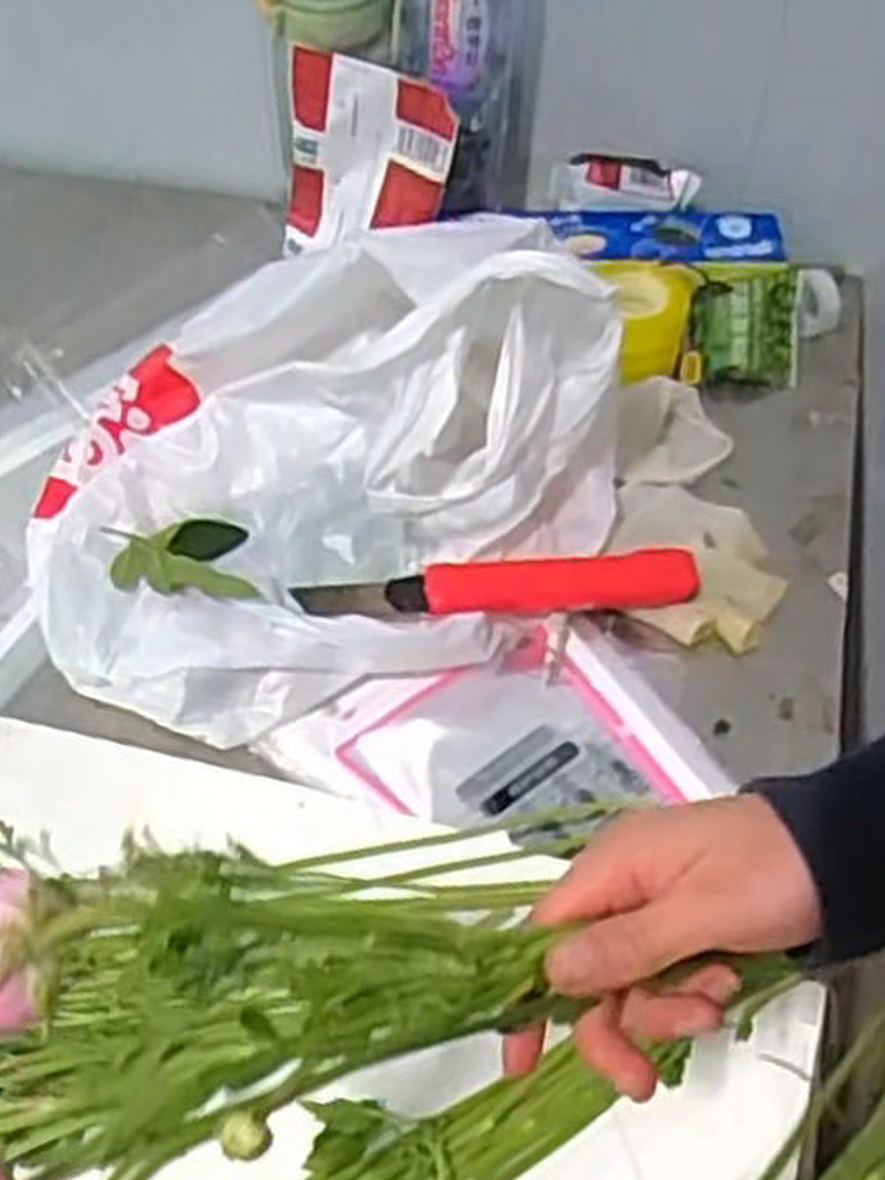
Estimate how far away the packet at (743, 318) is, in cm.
80.8
